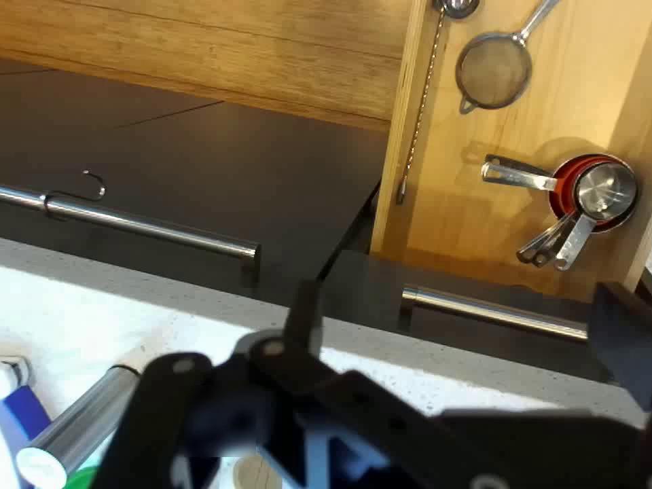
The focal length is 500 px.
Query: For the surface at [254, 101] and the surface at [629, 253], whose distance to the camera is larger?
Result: The surface at [254, 101].
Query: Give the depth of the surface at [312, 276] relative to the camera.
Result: About 42.7 cm.
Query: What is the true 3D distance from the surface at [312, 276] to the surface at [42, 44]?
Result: About 119.8 cm.
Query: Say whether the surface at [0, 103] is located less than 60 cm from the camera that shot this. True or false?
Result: False.
